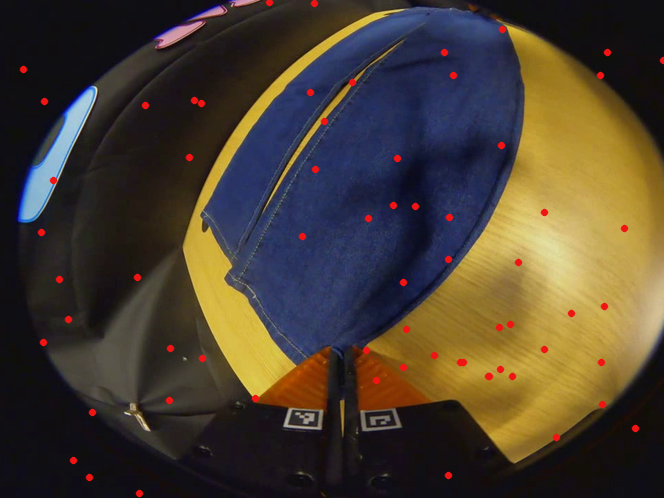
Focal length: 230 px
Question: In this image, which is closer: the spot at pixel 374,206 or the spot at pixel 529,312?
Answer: the spot at pixel 529,312

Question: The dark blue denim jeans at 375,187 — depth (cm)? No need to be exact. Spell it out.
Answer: fifteen centimetres

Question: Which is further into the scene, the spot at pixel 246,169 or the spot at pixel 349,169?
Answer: the spot at pixel 246,169

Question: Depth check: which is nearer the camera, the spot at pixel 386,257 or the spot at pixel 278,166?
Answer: the spot at pixel 386,257

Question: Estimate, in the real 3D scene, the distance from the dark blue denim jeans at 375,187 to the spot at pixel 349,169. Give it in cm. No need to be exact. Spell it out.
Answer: three centimetres

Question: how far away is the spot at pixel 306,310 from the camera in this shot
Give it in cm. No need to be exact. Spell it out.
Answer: seventeen centimetres

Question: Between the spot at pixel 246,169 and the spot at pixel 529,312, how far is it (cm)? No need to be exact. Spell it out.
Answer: thirty-four centimetres

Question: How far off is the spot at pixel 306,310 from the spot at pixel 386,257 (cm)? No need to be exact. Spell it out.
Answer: eight centimetres

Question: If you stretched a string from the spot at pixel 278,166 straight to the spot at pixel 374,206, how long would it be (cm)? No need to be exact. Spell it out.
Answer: fourteen centimetres

